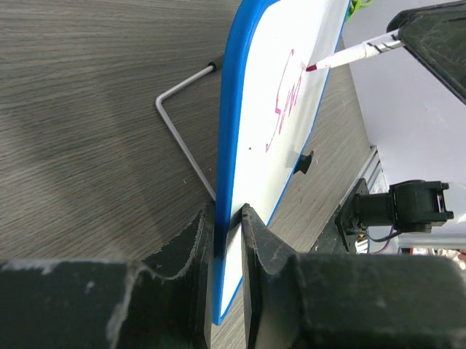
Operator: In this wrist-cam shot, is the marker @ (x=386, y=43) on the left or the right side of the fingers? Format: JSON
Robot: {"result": "right"}
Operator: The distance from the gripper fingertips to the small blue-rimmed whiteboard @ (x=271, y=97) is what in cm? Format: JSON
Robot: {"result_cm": 6.1}
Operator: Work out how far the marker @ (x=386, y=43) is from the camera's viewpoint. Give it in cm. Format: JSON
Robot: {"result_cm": 16.6}
